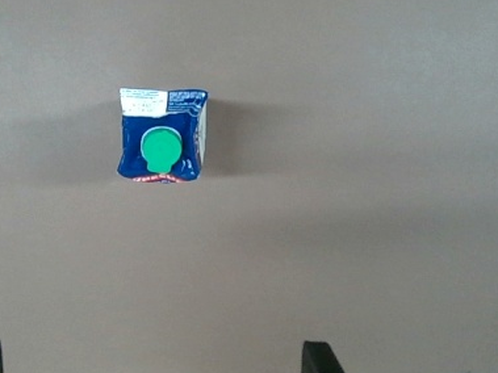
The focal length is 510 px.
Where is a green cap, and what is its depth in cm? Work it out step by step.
Pixel: (160, 141)
Endpoints: (161, 126), (161, 172)
Size in pixels = 172 - 126 = 46 px
True size: about 3.7 cm
Distance from the camera = focal length * true size / size in pixels = 510 * 3.7 / 46 = 41.0 cm
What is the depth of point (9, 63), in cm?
58.0
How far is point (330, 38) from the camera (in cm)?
57.3
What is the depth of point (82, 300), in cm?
61.8
